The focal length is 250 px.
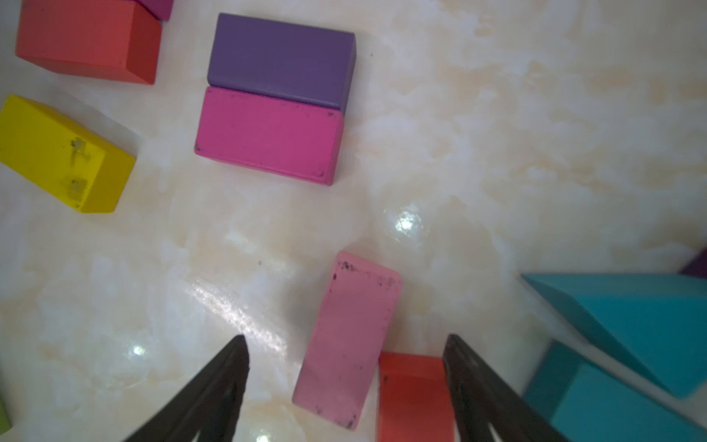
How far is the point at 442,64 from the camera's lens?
0.365 feet

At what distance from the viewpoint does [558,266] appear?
0.346 feet

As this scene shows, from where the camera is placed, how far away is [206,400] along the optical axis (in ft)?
0.216

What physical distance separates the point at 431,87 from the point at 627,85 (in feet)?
0.264

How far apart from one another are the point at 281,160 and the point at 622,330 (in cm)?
12.7

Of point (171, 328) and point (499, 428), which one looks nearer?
point (499, 428)

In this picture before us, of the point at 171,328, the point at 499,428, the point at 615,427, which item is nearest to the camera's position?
the point at 499,428

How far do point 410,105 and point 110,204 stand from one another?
0.506 ft

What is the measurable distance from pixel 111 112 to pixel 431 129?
16.3 cm

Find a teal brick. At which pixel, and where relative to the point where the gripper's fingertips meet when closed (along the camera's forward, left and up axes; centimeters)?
(596, 406), offset (-0.6, -9.0, -1.5)

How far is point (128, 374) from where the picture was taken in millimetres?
126

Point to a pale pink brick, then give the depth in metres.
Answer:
[356,314], 0.100 metres

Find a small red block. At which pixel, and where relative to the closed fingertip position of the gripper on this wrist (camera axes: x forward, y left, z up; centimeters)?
[413,393], offset (0.2, -2.6, -1.6)

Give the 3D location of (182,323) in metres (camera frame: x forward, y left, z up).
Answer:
(0.123, 0.081, -0.052)

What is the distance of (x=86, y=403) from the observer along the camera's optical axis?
0.421ft

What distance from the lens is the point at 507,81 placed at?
10.8cm

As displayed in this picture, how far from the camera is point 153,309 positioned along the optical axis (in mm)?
125

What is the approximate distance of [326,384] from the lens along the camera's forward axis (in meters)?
0.101

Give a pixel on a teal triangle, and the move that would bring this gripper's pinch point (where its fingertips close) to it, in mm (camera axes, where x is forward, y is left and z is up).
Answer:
(619, 321), offset (-19, -84, 19)

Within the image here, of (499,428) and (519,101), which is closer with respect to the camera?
(499,428)

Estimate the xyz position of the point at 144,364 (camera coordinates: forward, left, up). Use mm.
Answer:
(125, 101, -72)
